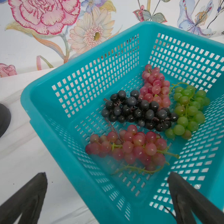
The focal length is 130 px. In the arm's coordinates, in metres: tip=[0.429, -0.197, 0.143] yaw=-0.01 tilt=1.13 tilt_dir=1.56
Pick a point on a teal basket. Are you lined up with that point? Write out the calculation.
Teal basket: at (46, 124)
Spot straight below the gripper: (108, 197)
Offset right in the picture ~ -0.077 m
Offset up in the picture ~ 0.063 m
Picture right, in the arm's axes = (cos(yaw), sin(yaw)) = (cos(-0.01), sin(-0.01)) = (1.000, -0.010)
Picture up, in the arm's axes = (-sin(yaw), cos(yaw)) = (0.010, 1.000)
Move = offset right * picture right + offset up * picture up = -0.077 * (1.000, -0.010) + 0.063 * (0.010, 1.000) = (-0.076, 0.064) m
Target = tip + move = (0.429, -0.197) + (-0.076, 0.064) = (0.353, -0.133) m
Distance to move = sqrt((-0.076)**2 + 0.064**2) = 0.099 m
Lined up (within 0.02 m)? 0.099 >= 0.02, so no
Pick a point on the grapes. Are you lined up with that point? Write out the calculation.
Grapes: at (143, 120)
Spot straight below the gripper: (108, 197)
Offset right in the picture ~ 0.070 m
Offset up in the picture ~ 0.118 m
Picture right, in the arm's axes = (cos(yaw), sin(yaw)) = (cos(-0.01), sin(-0.01)) = (1.000, -0.010)
Picture up, in the arm's axes = (-sin(yaw), cos(yaw)) = (0.010, 1.000)
Move = offset right * picture right + offset up * picture up = 0.070 * (1.000, -0.010) + 0.118 * (0.010, 1.000) = (0.071, 0.117) m
Target = tip + move = (0.429, -0.197) + (0.071, 0.117) = (0.500, -0.080) m
Distance to move = sqrt(0.071**2 + 0.117**2) = 0.137 m
Lined up (within 0.02 m)? 0.137 >= 0.02, so no
